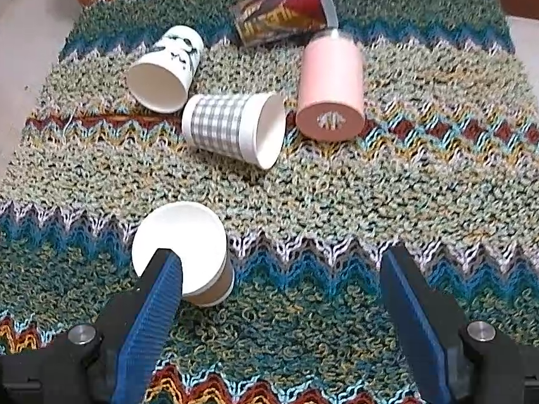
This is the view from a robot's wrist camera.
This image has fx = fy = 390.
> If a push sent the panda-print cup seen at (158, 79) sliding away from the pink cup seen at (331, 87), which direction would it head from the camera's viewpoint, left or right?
Left.
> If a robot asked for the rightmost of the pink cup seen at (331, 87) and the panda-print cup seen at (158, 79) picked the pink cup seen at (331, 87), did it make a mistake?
No.
